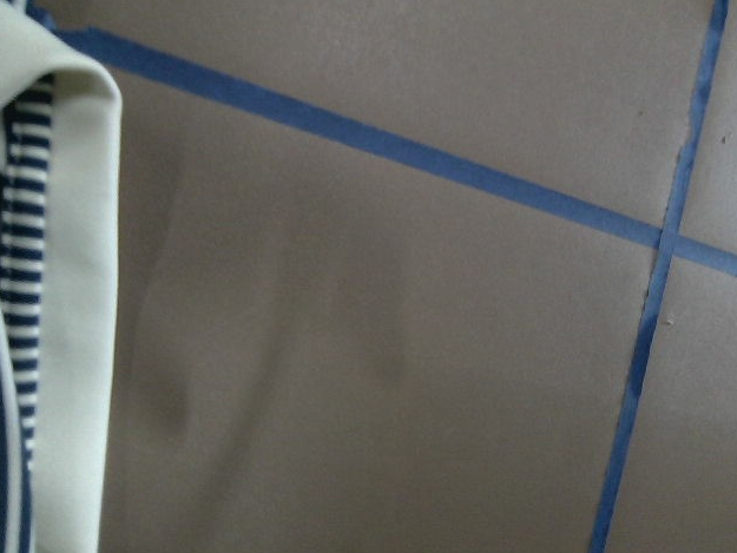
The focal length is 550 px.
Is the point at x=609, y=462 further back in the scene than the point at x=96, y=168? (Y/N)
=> Y
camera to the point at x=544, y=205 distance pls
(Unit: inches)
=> It's 9.3in away.
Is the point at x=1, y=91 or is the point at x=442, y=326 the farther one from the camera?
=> the point at x=442, y=326
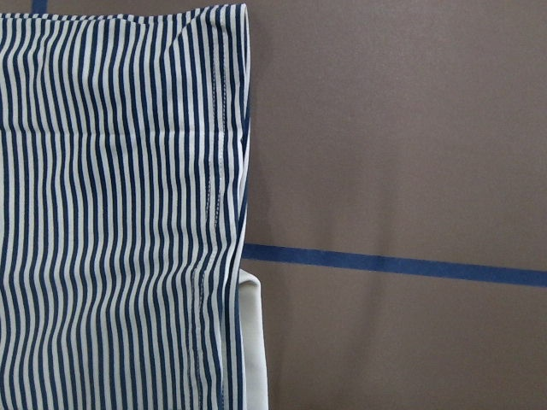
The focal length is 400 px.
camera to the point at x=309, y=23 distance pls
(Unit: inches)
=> It's 9.9in away.
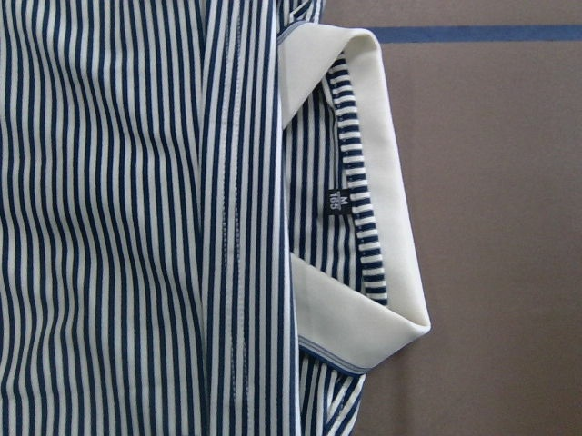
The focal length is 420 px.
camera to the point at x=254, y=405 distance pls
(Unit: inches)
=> It's 7.9in away.
